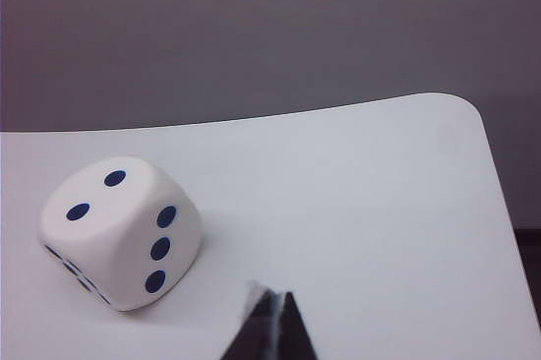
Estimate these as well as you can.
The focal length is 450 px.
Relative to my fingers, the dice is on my left.
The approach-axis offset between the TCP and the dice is 14.6 centimetres.
